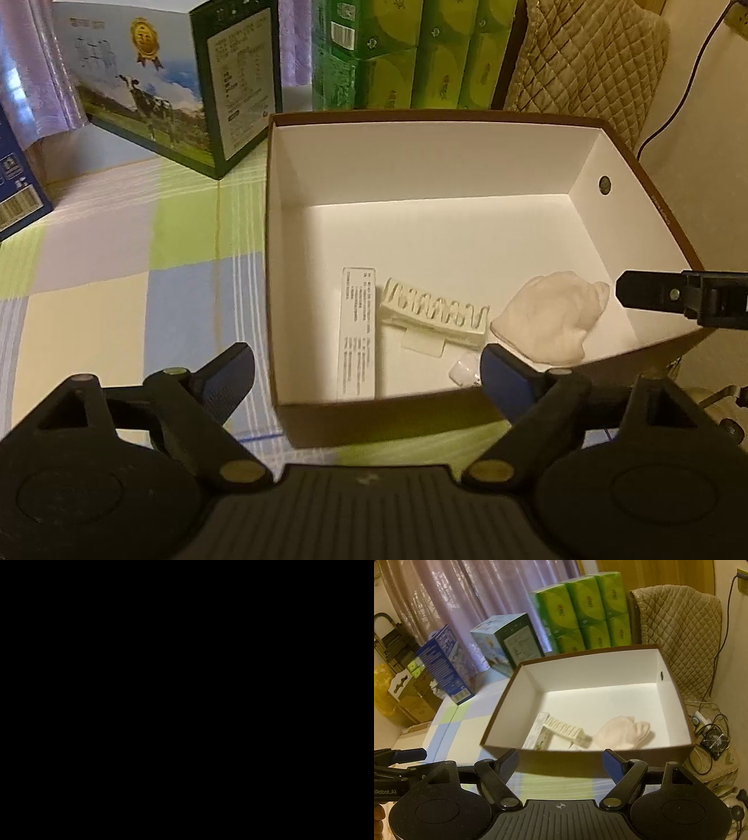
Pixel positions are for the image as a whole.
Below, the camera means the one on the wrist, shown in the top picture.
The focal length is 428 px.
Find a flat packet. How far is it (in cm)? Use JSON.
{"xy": [359, 330], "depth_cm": 31.5}
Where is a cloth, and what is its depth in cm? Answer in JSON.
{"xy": [550, 319], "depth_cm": 33.8}
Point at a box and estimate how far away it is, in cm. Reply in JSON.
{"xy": [659, 205], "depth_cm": 32.8}
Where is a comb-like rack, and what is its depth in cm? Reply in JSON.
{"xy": [433, 319], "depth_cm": 32.1}
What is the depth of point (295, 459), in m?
0.288
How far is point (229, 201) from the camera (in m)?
0.436
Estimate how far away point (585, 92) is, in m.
0.659
